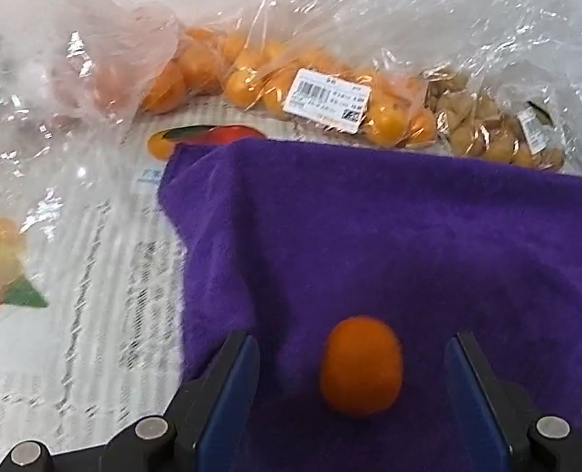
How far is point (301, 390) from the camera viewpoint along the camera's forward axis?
188mm

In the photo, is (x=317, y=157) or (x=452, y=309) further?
(x=317, y=157)

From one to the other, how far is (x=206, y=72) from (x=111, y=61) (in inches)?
3.48

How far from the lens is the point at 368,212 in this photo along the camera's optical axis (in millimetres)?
264

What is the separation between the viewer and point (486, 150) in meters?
0.32

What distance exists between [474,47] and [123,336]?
33.1cm

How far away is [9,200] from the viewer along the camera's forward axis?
0.712 feet

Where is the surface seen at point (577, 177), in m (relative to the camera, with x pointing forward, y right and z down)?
(0.283, 0.214, -0.045)

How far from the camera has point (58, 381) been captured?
175 millimetres

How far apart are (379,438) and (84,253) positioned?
0.573 ft

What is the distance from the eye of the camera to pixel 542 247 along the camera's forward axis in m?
0.27

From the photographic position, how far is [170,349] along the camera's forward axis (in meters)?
0.20

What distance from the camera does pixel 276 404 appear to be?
180 mm

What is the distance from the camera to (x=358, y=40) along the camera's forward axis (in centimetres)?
32.4

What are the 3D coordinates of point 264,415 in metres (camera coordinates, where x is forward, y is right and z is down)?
(0.170, -0.012, 0.073)

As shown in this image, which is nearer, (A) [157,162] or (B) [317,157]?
(B) [317,157]

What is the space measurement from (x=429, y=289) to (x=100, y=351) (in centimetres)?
17.5

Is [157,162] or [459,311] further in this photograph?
[157,162]

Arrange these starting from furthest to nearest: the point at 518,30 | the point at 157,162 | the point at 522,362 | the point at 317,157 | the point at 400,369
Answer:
1. the point at 518,30
2. the point at 157,162
3. the point at 317,157
4. the point at 522,362
5. the point at 400,369

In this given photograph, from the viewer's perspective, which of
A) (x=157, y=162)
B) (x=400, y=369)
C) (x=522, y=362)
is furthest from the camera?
(x=157, y=162)

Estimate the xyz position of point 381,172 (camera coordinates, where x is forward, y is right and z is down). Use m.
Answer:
(0.263, 0.054, -0.039)

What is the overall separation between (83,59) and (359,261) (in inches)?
7.21

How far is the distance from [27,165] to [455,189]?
0.870 feet
